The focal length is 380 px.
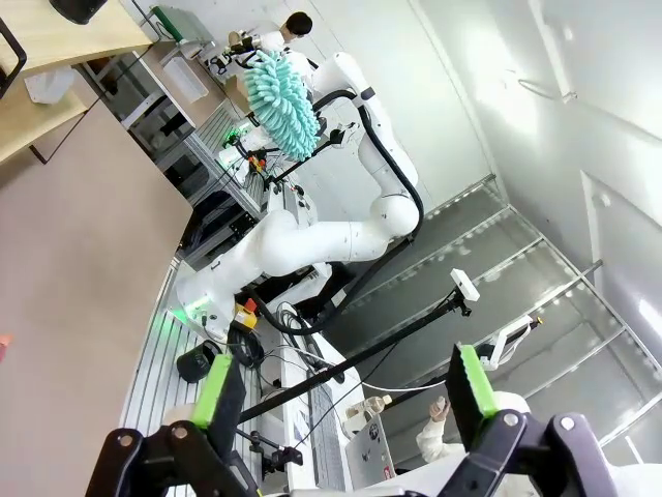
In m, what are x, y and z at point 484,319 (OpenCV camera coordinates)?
(1.309, 0.557, 3.006)

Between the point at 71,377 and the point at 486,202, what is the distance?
3.776m

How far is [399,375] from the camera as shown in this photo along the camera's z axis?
301.5 cm

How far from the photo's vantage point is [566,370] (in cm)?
231.0

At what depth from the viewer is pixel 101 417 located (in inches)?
16.45

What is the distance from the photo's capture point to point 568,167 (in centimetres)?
213.9

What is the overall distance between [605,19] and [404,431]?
2994 mm

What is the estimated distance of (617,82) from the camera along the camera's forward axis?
1325 millimetres

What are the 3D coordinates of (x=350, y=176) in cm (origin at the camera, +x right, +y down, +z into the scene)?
(14.5, -62.2, 295.2)

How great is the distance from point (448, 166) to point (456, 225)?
590 millimetres

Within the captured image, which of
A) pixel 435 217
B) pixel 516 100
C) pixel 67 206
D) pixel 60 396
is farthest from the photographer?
pixel 435 217

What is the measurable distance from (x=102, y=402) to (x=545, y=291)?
325.7 centimetres

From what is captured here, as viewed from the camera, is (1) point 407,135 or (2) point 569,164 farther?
(1) point 407,135

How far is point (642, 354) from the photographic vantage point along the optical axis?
2006 millimetres

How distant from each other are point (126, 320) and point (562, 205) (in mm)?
2832

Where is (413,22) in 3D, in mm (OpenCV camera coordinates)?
(669, -1909, 2629)

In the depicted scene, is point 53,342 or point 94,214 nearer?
point 53,342

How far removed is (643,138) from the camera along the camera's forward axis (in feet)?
4.357

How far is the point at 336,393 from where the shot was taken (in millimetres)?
1344

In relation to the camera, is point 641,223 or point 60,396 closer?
point 60,396

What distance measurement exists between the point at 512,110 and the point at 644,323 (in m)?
1.835

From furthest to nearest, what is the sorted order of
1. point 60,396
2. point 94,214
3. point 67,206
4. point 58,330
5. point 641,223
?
point 641,223
point 94,214
point 67,206
point 58,330
point 60,396

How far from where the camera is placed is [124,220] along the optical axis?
2.086 feet
